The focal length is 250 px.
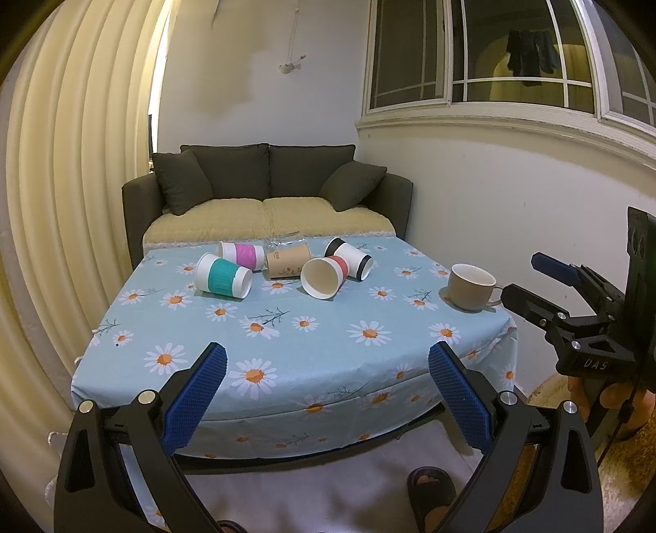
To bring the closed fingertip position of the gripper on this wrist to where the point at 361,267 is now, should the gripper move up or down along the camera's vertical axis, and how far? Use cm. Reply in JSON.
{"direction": "up", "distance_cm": 4.9}

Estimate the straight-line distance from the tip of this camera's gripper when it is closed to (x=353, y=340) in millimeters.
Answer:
243

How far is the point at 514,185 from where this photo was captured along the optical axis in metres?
0.63

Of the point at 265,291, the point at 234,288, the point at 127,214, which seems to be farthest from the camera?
the point at 127,214

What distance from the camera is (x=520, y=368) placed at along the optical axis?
641 mm

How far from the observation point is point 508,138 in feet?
1.98

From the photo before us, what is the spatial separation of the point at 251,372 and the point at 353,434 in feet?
0.83

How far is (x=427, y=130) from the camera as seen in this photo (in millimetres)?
980

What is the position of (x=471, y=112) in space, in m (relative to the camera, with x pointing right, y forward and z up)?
(0.542, 0.710, 0.620)

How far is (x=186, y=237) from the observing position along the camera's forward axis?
879mm

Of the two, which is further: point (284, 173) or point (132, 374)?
point (284, 173)

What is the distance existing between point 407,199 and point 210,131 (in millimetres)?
1242

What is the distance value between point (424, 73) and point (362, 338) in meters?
1.28

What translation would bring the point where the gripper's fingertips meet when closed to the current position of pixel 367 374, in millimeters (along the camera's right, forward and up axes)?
(51, 189, -99)

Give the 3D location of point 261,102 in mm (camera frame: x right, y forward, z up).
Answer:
(-428, 1290, 1090)

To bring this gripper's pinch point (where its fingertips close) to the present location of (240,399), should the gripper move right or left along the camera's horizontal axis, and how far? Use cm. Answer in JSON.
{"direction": "left", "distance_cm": 10.6}

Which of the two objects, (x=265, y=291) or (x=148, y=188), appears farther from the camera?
(x=148, y=188)

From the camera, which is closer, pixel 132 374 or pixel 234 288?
pixel 132 374

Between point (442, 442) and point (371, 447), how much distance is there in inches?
8.57

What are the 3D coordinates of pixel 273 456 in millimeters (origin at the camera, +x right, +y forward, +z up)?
(-103, 373, -334)

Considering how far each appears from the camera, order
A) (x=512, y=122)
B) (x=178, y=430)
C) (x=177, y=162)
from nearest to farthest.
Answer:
(x=178, y=430), (x=512, y=122), (x=177, y=162)

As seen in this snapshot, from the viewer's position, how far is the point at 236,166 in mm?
1277

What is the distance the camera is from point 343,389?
31.0 cm

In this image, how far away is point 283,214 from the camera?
1094 millimetres

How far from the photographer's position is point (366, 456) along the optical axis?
0.54m

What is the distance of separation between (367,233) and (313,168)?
23.25 inches

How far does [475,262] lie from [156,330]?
99.1cm
